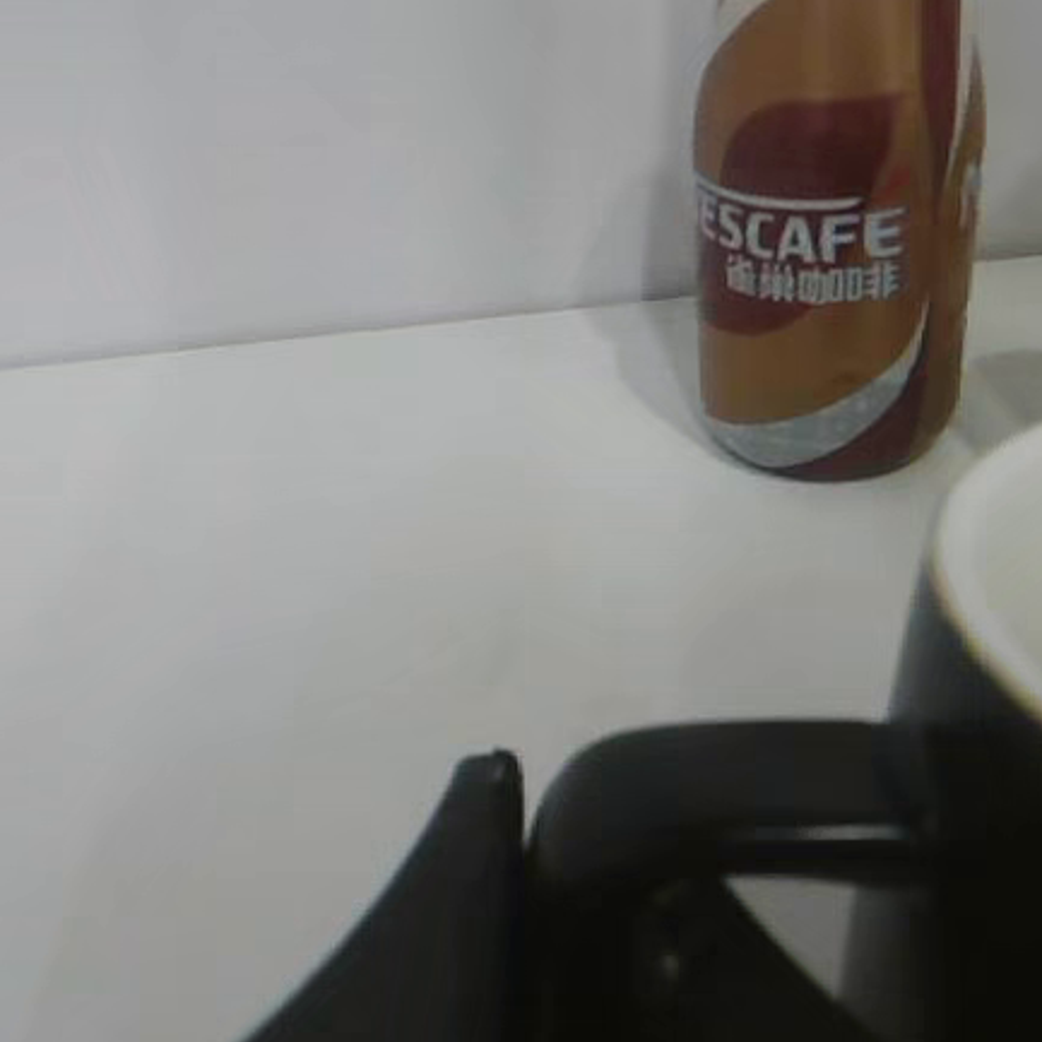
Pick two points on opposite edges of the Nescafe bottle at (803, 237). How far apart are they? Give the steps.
Real size ≈ 5.3 cm
Edges: (701, 237), (973, 237)
Apparent size = 973 - 701 = 272 px
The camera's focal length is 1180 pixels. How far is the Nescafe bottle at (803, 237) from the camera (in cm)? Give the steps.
Depth = focal length * real size / apparent size = 1180 * 5.3 / 272 = 23.0 cm
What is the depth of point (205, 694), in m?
0.222
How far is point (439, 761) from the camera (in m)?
0.201
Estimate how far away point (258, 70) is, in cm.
30.0
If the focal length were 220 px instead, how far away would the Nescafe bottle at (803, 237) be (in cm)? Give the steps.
Depth = focal length * real size / apparent size = 220 * 5.3 / 272 = 4.3 cm
